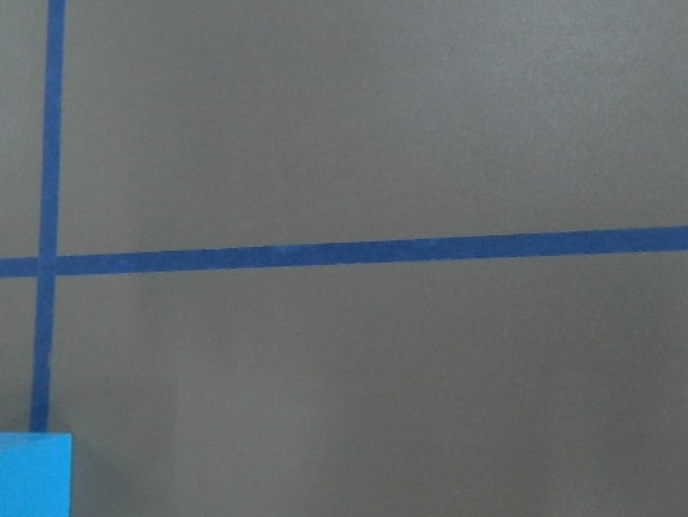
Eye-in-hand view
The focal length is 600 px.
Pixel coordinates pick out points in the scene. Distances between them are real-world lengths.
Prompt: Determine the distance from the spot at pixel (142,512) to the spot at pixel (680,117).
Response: 30.1 cm

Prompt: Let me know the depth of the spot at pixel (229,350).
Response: 28.2 cm

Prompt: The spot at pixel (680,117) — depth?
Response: 26.0 cm

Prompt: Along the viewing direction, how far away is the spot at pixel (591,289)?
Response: 25.8 cm

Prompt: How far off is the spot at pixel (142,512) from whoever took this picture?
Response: 27.9 cm

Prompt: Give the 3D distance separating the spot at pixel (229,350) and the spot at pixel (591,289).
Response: 16.5 cm

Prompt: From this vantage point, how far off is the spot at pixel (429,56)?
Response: 28.3 cm

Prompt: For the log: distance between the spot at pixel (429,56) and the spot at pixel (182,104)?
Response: 12.4 cm

